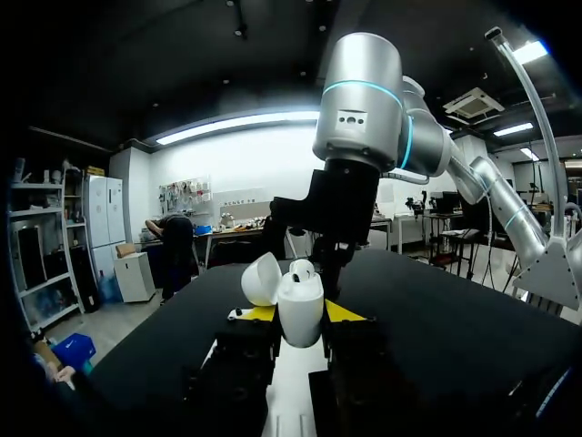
1. How much larger is the depth of the point at [207, 261] than that of the point at [421, 331] in centimeters?
233.8 centimetres farther.
2. Tell me how far into the scene the point at [241, 96] sits, measured from the camera. Answer in centimeters.
Close to 247.2 centimetres.
3. What is the distance between the camera and the point at [229, 292] in centimeters?
Around 42.1 centimetres.
4. What's the distance from my viewpoint to the point at [211, 343] in centimeters?
The camera is 22.3 centimetres from the point at [211, 343].
5. Say how far the point at [421, 331] is from the point at [241, 96]. Answer in centimeters.
Around 344.6 centimetres.
6. How far into the scene is the point at [155, 157], counting from the camera in centimeters?
Depth: 282.3 centimetres.
7. How far away does the point at [384, 86] sit from the point where this was shot in centimeters?
The point at [384, 86] sits about 14.3 centimetres away.
8. Find the distance between the point at [384, 86] and the point at [229, 292]. Answer in centimeters.
I get 48.4 centimetres.
